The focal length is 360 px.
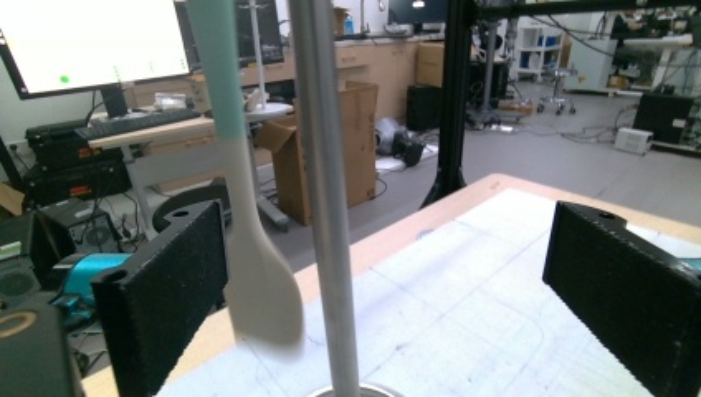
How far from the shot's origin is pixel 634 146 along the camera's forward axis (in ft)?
8.78

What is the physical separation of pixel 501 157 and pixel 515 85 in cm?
270.2

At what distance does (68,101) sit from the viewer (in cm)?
248.2

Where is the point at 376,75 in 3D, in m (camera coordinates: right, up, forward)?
(0.227, 1.109, 3.224)

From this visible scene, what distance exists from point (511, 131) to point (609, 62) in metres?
2.31

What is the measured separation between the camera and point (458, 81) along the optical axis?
1.44m

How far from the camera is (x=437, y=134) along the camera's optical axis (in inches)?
131.27

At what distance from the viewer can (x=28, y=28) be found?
1257mm

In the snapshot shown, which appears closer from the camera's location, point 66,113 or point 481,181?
point 481,181

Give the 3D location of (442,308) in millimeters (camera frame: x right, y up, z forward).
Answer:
(114, -137, 448)

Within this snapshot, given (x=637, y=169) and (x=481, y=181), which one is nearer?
(x=481, y=181)

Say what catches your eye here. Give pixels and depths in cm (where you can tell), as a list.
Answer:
- pole [326,199]: 17.6 cm
- spatula blade [260,290]

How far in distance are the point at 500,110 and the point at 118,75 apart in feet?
11.33

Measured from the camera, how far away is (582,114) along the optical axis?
3.82 m

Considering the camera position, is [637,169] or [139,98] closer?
[139,98]

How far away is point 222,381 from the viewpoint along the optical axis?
365 millimetres

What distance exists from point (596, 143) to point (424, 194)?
1762 mm

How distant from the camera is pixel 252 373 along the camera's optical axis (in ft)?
1.23
